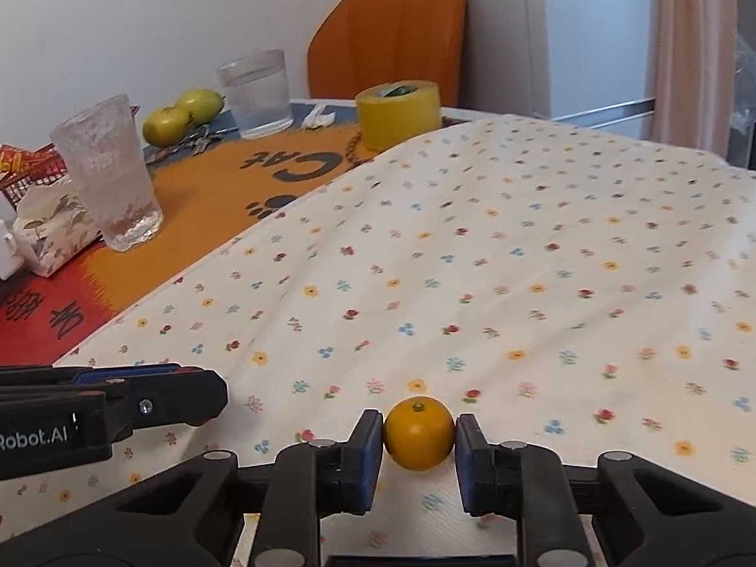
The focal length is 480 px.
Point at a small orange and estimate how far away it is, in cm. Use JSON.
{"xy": [417, 427], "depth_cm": 13.3}
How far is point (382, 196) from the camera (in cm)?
32.0
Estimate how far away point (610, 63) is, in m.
0.844
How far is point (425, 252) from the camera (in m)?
0.286
